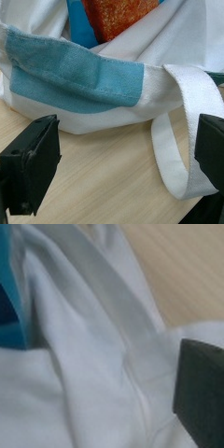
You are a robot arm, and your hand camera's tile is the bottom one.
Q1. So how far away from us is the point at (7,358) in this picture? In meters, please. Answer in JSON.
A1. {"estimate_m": 0.187}

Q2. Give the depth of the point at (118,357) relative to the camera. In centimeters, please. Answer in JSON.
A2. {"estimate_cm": 22.5}

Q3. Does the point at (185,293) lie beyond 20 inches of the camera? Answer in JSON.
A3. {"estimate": false}

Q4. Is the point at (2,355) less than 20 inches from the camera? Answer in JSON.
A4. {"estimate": true}

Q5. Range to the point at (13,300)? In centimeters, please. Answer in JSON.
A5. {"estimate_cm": 15.9}

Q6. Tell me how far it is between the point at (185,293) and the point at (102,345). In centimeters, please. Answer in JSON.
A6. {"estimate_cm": 12.2}

